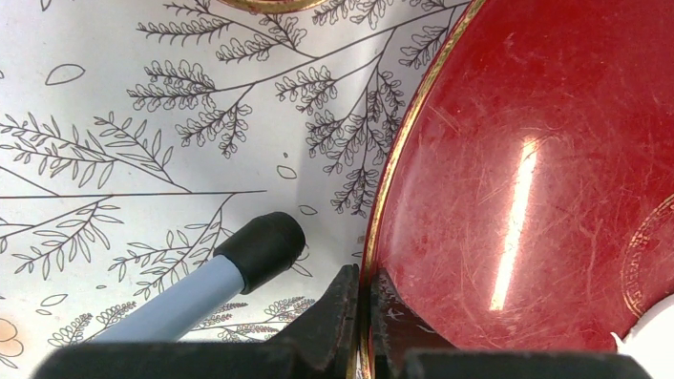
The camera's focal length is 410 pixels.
the round red plate @ (x=579, y=178) L/R: right
gripper advance to level with the round red plate @ (x=579, y=178) (centimetres): 3.0
